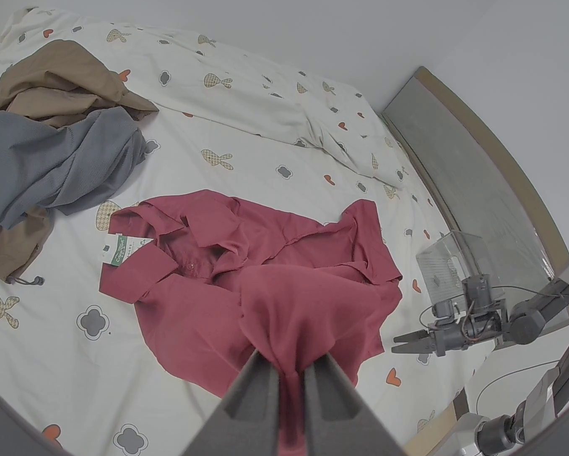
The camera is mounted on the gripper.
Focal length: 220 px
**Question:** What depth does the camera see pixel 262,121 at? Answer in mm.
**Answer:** 591 millimetres.

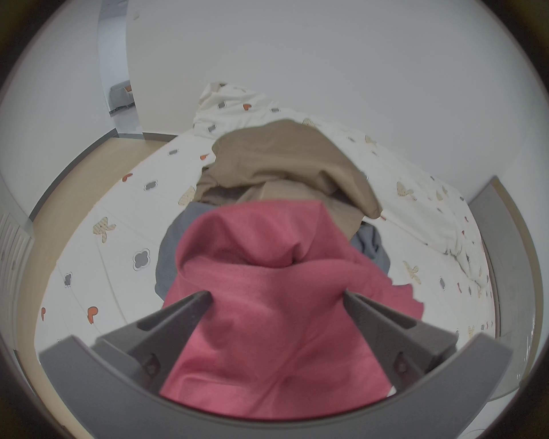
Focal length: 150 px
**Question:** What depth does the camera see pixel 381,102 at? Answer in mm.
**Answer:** 504 millimetres.

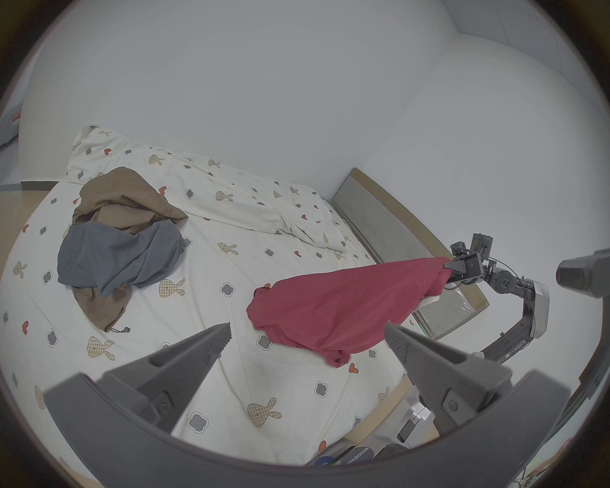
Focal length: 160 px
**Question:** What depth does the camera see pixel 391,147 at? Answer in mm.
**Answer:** 1264 millimetres.

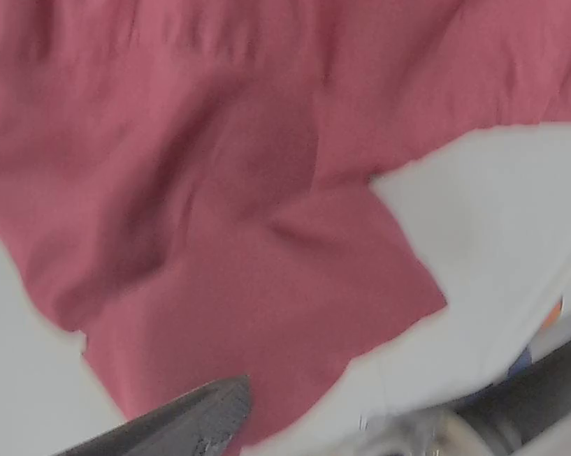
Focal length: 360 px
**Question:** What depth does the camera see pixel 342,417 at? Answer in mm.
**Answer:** 185 millimetres.

